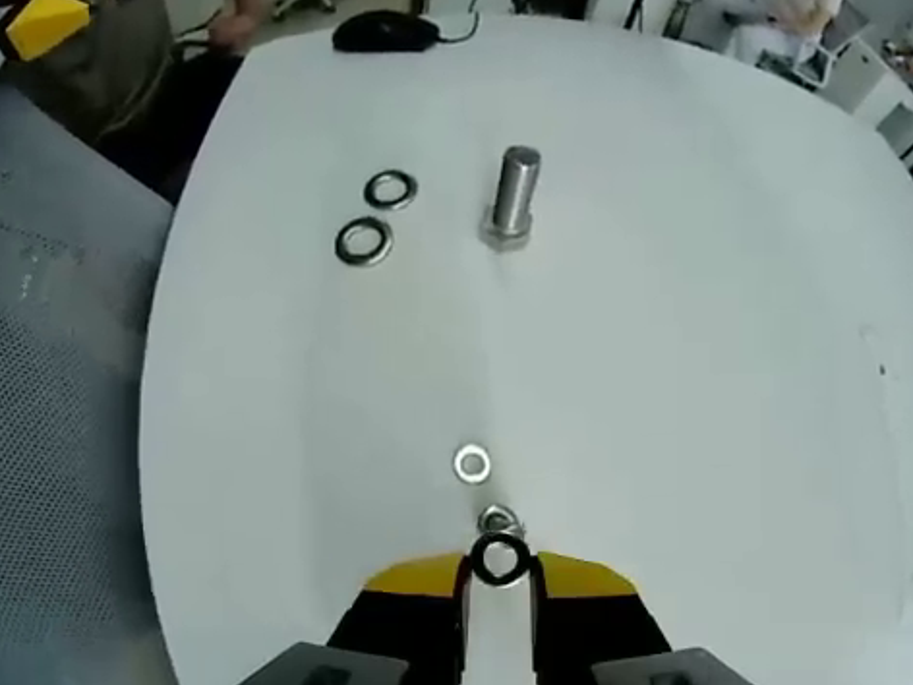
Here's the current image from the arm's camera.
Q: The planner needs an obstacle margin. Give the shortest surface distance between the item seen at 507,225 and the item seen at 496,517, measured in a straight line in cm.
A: 14.2
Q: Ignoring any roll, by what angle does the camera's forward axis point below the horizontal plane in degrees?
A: 69
